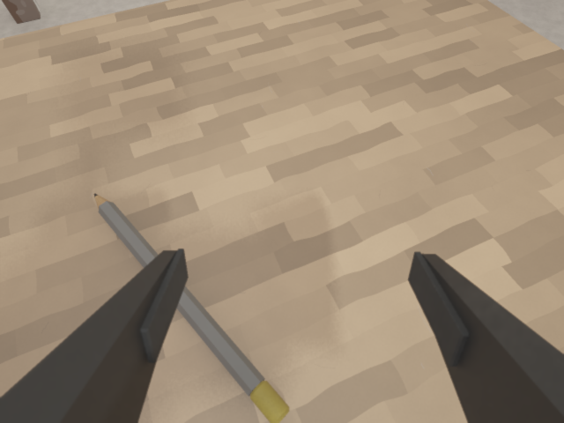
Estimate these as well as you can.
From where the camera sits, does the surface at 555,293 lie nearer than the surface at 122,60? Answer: yes
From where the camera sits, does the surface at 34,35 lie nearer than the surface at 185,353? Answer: no
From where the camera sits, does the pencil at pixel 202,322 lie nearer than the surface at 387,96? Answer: yes
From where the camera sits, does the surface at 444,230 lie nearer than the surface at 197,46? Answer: yes
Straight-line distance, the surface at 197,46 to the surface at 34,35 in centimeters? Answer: Going straight from the surface at 197,46 to the surface at 34,35 covers 13.1 cm.
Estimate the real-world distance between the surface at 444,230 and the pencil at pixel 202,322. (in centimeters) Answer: The distance separating the surface at 444,230 and the pencil at pixel 202,322 is roughly 12.2 cm.
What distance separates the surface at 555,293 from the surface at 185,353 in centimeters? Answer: The vector from the surface at 555,293 to the surface at 185,353 has a length of 16.3 cm.
